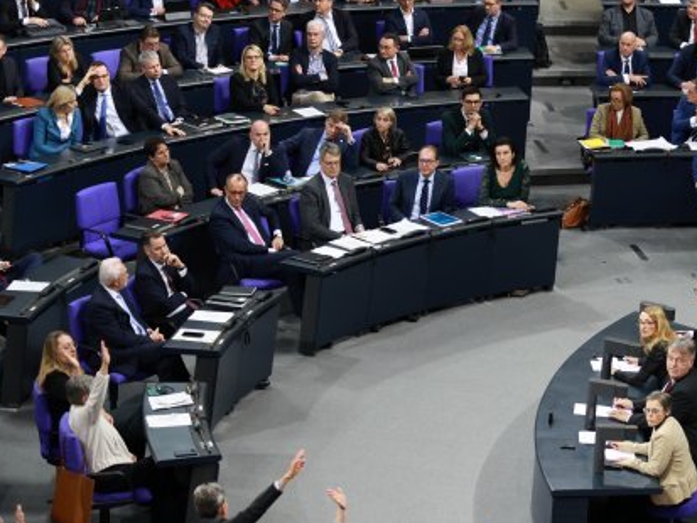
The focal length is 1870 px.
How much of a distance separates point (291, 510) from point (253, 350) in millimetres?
2024

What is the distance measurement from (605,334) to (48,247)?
519cm

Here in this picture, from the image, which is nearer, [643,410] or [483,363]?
[643,410]

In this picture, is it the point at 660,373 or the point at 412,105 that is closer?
the point at 660,373

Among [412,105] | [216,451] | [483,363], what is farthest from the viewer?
[412,105]

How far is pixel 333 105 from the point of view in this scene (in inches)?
697

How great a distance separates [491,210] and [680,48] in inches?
159

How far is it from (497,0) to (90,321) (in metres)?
7.24

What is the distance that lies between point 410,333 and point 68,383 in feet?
14.4

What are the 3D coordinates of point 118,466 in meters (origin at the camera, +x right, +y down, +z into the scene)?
(-1.44, 1.29, 11.83)

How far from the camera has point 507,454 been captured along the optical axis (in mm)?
13155

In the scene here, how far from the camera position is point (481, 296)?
52.8 ft

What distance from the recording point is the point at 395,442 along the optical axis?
13.4 m

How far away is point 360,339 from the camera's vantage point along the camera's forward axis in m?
15.3

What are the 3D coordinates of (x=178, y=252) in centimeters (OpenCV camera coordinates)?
(-137, -7, 1523)

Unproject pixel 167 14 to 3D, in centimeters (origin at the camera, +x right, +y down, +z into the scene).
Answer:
(-182, -250, 1930)

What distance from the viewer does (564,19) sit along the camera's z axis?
72.6ft

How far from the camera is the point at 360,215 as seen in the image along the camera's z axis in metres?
16.4

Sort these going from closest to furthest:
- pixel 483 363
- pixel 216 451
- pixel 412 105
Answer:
pixel 216 451 < pixel 483 363 < pixel 412 105

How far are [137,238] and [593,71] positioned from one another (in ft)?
25.8

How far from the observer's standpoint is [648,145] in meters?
17.3

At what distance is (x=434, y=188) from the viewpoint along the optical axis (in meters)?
16.1

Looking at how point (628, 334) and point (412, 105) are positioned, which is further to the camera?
point (412, 105)
